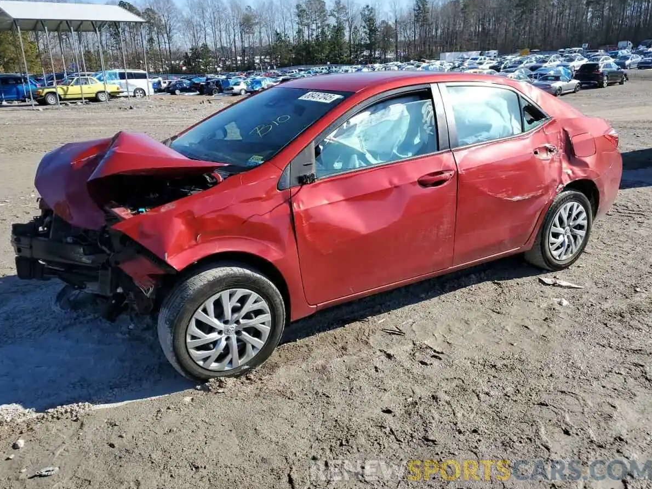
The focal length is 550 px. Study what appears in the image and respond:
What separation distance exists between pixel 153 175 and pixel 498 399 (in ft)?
7.85

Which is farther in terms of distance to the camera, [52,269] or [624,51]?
[624,51]

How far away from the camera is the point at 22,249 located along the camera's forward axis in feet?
11.8

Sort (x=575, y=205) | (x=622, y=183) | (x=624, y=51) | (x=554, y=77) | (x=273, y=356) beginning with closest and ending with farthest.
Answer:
(x=273, y=356) < (x=575, y=205) < (x=622, y=183) < (x=554, y=77) < (x=624, y=51)

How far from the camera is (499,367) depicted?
11.5 ft

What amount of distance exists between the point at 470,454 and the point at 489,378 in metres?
0.72

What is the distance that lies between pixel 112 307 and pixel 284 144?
1506mm

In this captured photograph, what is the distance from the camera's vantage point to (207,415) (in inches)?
121

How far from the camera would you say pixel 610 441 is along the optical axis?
2.82 m

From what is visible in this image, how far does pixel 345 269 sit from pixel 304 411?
0.95 m

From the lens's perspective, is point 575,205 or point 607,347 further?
point 575,205

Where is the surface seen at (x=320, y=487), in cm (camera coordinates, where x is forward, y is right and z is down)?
(256, -2, 113)

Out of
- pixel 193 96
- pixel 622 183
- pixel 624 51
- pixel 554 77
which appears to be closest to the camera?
pixel 622 183

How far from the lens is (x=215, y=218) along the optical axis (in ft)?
10.2

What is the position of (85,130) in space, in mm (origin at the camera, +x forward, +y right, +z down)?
(17089, -7597, -3604)

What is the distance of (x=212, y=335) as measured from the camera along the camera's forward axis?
10.6 ft

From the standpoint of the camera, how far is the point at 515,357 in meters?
3.61

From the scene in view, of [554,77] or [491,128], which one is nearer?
[491,128]

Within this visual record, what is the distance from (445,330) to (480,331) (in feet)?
0.83

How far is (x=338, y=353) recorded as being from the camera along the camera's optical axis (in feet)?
12.1

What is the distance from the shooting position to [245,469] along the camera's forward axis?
8.76ft

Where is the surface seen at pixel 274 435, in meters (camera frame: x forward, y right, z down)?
(2.90, -0.27, 1.01)

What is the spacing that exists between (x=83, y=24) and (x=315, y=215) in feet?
116
